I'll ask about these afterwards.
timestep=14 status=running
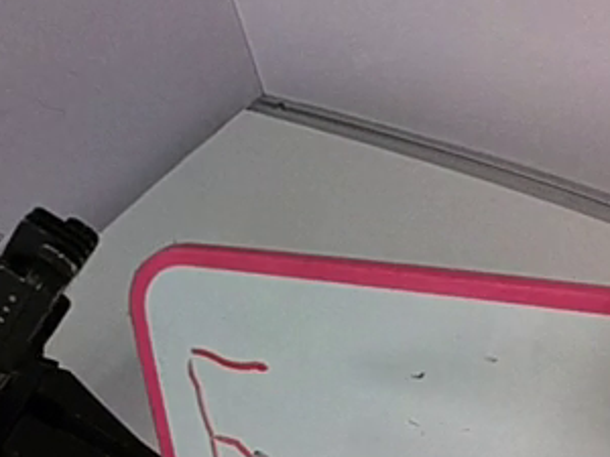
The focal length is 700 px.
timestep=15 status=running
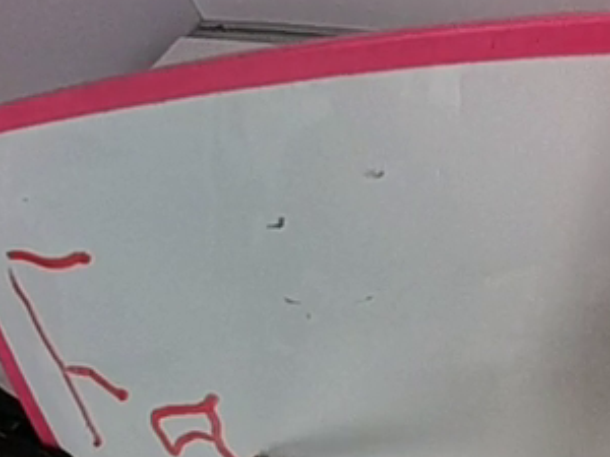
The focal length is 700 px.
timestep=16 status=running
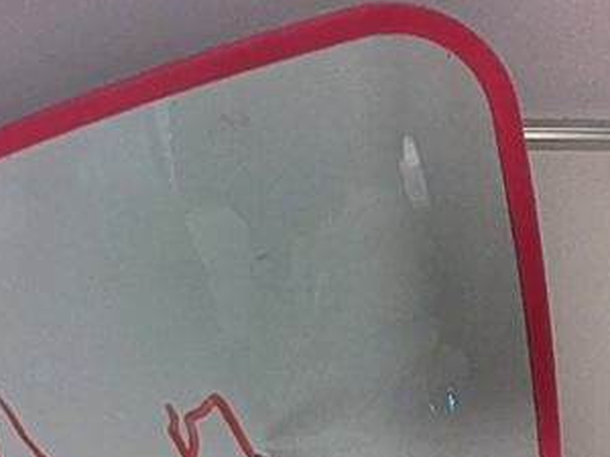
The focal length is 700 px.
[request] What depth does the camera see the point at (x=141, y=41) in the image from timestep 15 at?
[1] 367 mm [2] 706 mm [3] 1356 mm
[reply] 2
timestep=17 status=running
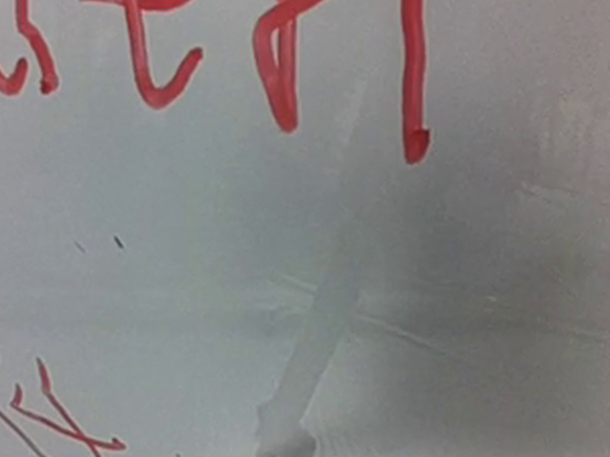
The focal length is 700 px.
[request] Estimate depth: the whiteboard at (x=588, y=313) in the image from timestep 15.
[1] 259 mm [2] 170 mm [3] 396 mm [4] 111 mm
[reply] 4
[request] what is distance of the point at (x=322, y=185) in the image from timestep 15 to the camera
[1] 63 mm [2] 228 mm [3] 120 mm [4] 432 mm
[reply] 3
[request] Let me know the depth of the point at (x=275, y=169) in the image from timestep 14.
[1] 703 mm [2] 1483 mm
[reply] 1
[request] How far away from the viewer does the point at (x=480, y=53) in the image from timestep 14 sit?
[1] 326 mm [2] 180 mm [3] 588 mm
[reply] 3
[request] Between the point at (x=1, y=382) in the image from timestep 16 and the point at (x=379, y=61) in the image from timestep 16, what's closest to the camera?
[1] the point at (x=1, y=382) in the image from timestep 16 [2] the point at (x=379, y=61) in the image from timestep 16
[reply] 2
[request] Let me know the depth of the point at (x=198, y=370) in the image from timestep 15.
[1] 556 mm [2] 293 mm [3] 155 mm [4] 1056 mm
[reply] 3
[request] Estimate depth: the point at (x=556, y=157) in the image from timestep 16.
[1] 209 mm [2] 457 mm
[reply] 2
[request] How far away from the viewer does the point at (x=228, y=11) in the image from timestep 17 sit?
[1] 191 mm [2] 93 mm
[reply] 2
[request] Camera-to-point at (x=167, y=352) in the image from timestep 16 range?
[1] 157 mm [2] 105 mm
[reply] 1
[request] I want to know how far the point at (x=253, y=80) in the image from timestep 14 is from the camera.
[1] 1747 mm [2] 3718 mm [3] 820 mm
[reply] 3
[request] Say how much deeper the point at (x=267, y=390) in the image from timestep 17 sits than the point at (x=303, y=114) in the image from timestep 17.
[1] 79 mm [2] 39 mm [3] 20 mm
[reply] 2
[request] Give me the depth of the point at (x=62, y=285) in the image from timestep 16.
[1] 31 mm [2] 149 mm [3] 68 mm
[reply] 2
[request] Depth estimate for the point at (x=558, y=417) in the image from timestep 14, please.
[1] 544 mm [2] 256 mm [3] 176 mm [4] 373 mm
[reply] 3
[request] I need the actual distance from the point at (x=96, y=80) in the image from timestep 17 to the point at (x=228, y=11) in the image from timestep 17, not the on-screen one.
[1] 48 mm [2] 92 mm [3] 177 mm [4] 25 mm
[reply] 4
